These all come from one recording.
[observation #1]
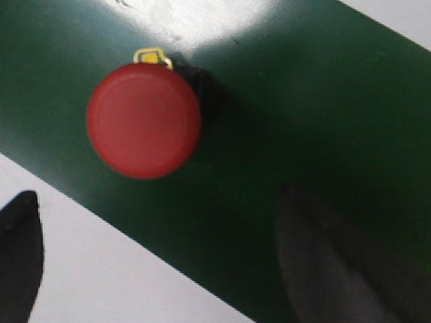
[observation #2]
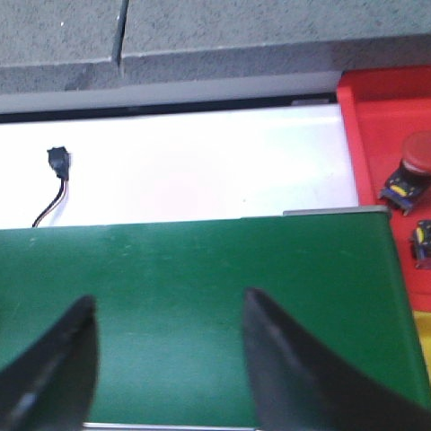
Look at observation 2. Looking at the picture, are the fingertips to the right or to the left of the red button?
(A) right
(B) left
(B) left
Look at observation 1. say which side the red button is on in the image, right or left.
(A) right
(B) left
(B) left
